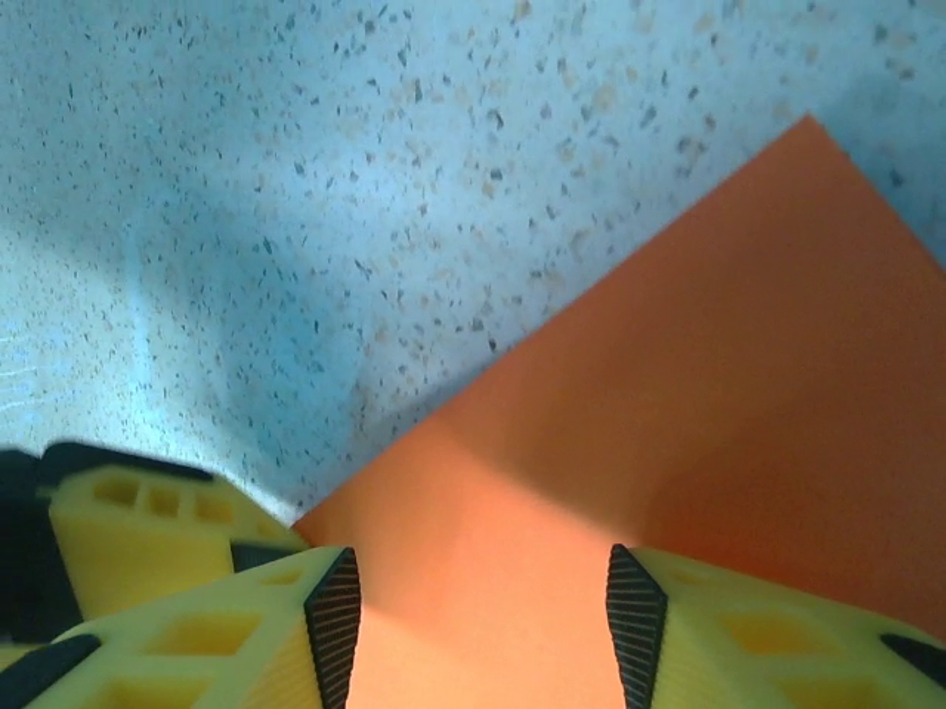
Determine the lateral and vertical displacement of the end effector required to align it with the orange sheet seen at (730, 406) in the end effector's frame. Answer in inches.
Go 1.5 in to the right and 1.1 in up.
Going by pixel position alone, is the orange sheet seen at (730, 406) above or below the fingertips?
The orange sheet seen at (730, 406) appears above the fingertips in the photo.
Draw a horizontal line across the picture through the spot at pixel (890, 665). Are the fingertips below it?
No.
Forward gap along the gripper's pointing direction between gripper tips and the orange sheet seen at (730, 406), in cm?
About 0.7 cm along the axis.
